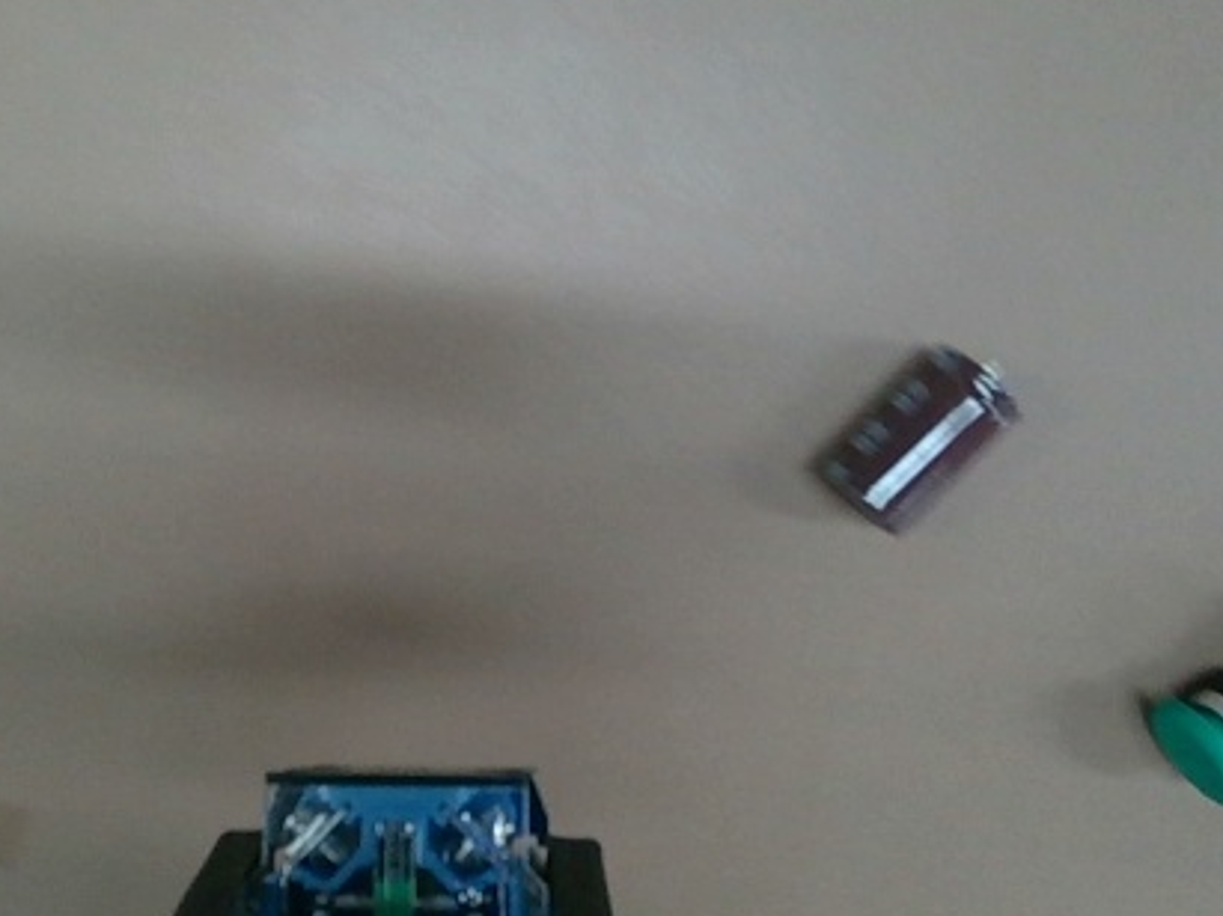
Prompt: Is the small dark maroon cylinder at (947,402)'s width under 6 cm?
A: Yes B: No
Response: A

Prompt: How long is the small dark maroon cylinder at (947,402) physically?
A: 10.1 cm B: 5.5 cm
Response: B

